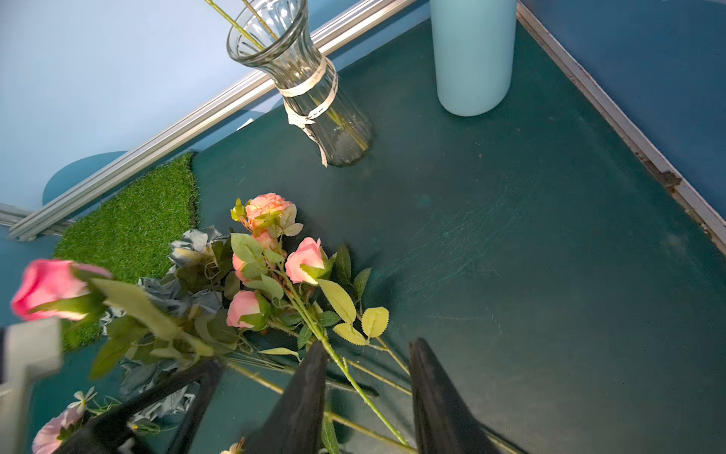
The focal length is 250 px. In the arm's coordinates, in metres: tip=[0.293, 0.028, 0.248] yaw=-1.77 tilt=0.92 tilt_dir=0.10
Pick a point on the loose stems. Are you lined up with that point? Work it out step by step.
Loose stems: pixel (356, 383)
Spot straight below the gripper: (440, 342)
Gap right in the picture ≈ -0.106 m
Gap up in the picture ≈ -0.045 m
Picture right, in the arm's axes = (cos(yaw), sin(yaw)) = (cos(-1.77), sin(-1.77)) = (-0.198, -0.980)
Picture up, in the arm's axes = (-sin(yaw), cos(yaw)) = (0.980, -0.198)
Move = gap right × picture right + gap up × picture up = -0.106 × (-0.198, -0.980) + (-0.045) × (0.980, -0.198) = (-0.023, 0.113) m
Goal = tip + move = (0.293, 0.028) + (-0.023, 0.113) = (0.270, 0.141) m
Length of the move = √((-0.023)² + 0.113²) = 0.115 m
Lined up (within 0.02 m)? 0.115 ≥ 0.02, so no
